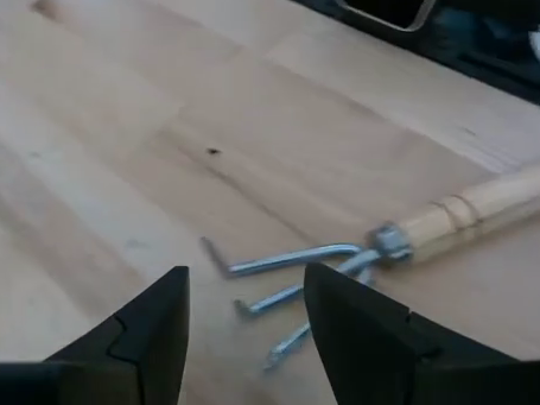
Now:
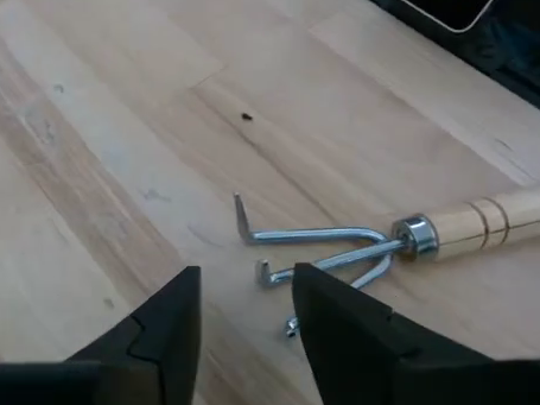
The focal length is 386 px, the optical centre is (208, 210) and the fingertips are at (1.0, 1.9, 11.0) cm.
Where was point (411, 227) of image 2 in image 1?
[383, 237]
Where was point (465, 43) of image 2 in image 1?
[422, 40]
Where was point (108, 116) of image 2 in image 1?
[83, 175]
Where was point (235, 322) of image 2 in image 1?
[219, 357]
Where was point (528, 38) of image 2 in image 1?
[480, 23]
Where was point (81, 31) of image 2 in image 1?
[49, 96]
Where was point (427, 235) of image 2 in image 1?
[400, 243]
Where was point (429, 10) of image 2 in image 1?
[376, 13]
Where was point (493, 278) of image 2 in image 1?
[474, 272]
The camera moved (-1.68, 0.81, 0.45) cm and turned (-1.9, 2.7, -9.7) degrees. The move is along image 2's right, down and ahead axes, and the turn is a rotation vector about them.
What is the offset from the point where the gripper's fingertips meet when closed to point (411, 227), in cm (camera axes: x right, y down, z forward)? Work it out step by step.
In image 1: (383, 237)
Lens distortion: small
Without the rotation = (383, 237) rotated by (1.9, -2.7, 9.7) degrees = (355, 251)
Parallax in x = 355 - 411 = -56 px
Pixels from centre = 355 - 208 = 147 px
Depth = (focal length * move right - pixels from centre * move ahead) / parallax = (386 * (-1.68) - 147 * 0.45) / (-56) = (-648.48 - 66.15) / (-56) = -714.63 / (-56) = 12.8 cm
Right of the camera = (x - centre x) * depth / focal length = (411 - 208) * 12.8 / 386 = 6.7 cm
Down from the camera = (y - centre y) * depth / focal length = (227 - 210) * 12.8 / 386 = 0.6 cm
Offset = (right, down, depth) - fingertips = (6.7, 0.6, 12.8) - (1.0, 1.9, 11.0) = (5.7, -1.3, 1.8) cm
Would the fingertips close on that exact spot? no
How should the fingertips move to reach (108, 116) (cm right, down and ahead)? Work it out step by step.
In image 1: (83, 175)
Lens distortion: small
Without the rotation = (83, 175) rotated by (1.9, -2.7, 9.7) degrees = (71, 139)
Parallax in x = 71 - 108 = -37 px
Pixels from centre = 71 - 208 = -137 px
Depth = (focal length * move right - pixels from centre * move ahead) / parallax = (386 * (-1.68) - (-137) * 0.45) / (-37) = (-648.48 - (-61.65)) / (-37) = -586.83 / (-37) = 15.9 cm
Right of the camera = (x - centre x) * depth / focal length = (108 - 208) * 15.9 / 386 = -4.1 cm
Down from the camera = (y - centre y) * depth / focal length = (116 - 210) * 15.9 / 386 = -3.9 cm
Offset = (right, down, depth) - fingertips = (-4.1, -3.9, 15.9) - (1.0, 1.9, 11.0) = (-5.1, -5.8, 4.9) cm
Would the fingertips close on that exact spot? no
